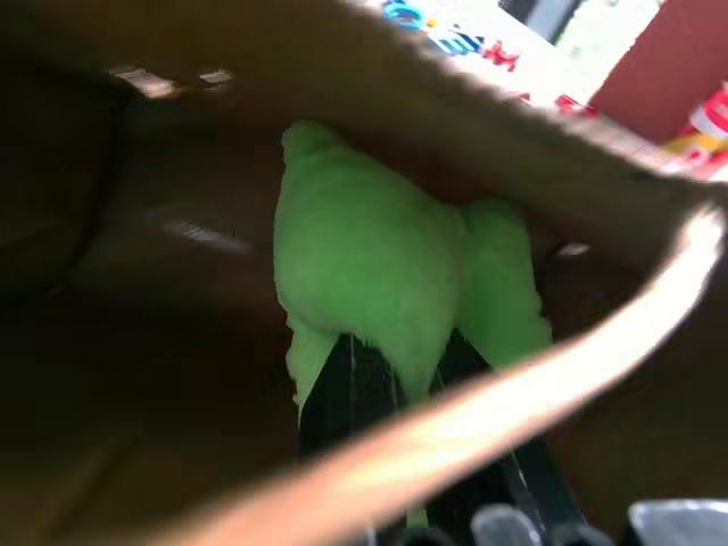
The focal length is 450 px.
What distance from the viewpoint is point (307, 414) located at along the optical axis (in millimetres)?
72

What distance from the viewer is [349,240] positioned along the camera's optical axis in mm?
85

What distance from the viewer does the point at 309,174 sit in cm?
9.5

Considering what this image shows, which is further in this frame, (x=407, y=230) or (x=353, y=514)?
(x=407, y=230)

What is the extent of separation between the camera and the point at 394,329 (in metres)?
0.072

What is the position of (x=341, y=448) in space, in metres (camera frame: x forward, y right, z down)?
(0.066, -0.003, 0.026)

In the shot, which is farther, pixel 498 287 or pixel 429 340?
pixel 498 287

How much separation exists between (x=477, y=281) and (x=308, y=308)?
45 mm

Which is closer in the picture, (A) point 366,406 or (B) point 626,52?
(A) point 366,406

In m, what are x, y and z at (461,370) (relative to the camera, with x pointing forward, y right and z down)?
(0.074, 0.017, 0.016)

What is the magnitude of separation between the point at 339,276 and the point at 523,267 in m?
0.053

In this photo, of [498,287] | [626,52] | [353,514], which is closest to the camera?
[353,514]

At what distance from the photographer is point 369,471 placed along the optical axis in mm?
62

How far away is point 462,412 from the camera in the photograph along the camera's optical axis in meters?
0.069

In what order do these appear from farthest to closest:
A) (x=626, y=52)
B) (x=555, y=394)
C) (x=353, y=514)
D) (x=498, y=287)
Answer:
(x=626, y=52), (x=498, y=287), (x=555, y=394), (x=353, y=514)

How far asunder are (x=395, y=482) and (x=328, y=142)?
0.075m

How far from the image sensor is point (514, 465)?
63 mm

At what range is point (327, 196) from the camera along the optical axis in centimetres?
8.9

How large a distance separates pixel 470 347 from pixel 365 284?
0.82 inches

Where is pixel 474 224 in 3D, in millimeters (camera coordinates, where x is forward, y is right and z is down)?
(112, 29, -12)

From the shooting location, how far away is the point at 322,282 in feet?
0.267

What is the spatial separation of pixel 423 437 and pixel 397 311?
2.0 centimetres
